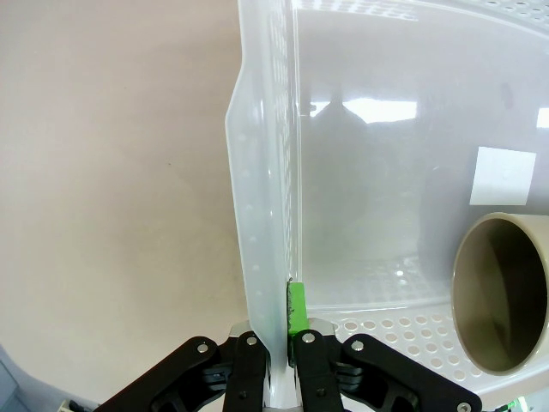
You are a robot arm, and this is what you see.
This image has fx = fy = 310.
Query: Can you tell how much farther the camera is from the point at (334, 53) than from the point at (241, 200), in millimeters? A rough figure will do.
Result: 54
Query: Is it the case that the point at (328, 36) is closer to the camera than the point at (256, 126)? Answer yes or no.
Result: No.
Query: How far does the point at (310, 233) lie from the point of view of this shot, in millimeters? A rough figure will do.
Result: 179
